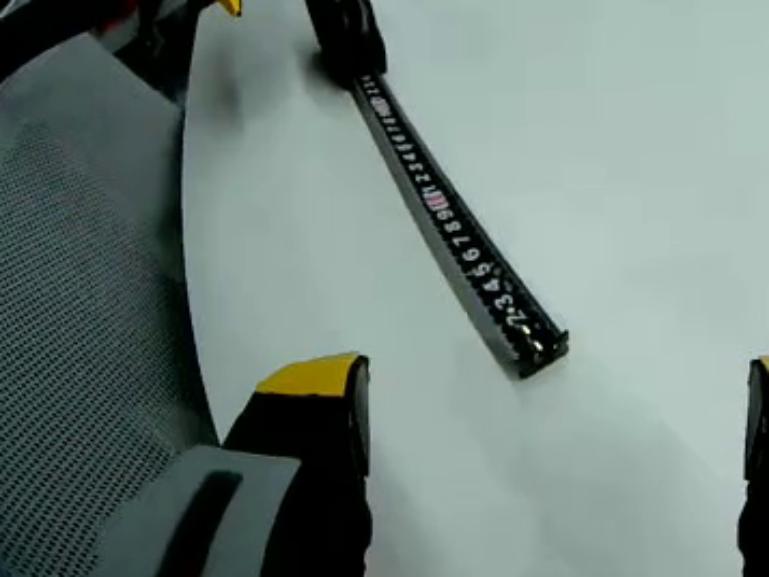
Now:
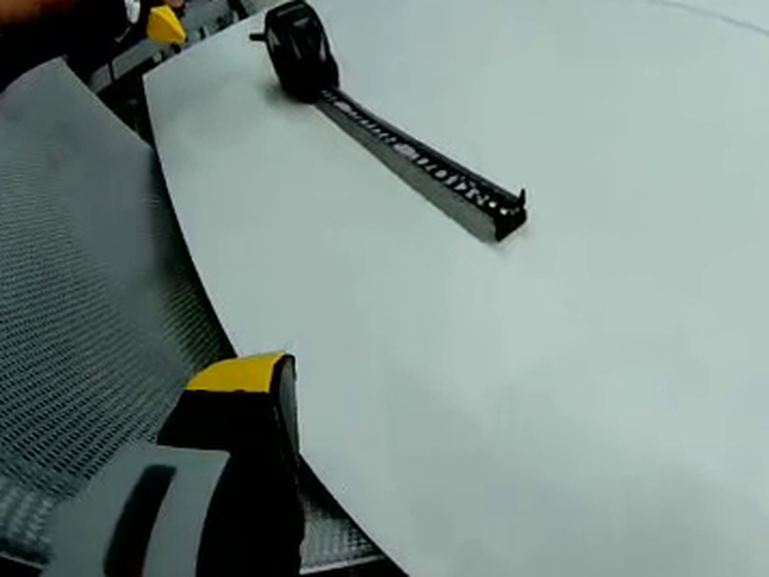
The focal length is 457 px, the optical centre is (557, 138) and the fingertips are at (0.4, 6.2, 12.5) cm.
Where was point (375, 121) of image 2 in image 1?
[412, 131]
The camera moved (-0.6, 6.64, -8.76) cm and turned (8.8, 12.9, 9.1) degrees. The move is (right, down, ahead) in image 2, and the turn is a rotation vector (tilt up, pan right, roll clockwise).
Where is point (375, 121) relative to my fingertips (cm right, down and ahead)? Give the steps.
Match in image 1: (412, 131)
Lens distortion: small
Without the rotation = (412, 131) rotated by (-8.8, -12.9, -9.1) degrees = (292, 240)
Parallax in y = 240 - 121 = 119 px
Pixels from centre = 240 - 138 = 102 px
Depth = (focal length * move down - pixels from centre * move ahead) / parallax = (457 * 6.64 - 102 * (-8.76)) / 119 = (3034.48 - (-893.52)) / 119 = 3928 / 119 = 33.0 cm
Right of the camera: about -13.9 cm
Down from the camera: about -1.3 cm
From the fingertips = (right, down, depth) - fingertips = (-13.9, -1.3, 33.0) - (0.4, 6.2, 12.5) = (-14.3, -7.5, 20.5) cm
If I closed now, would that point be between the fingertips? no
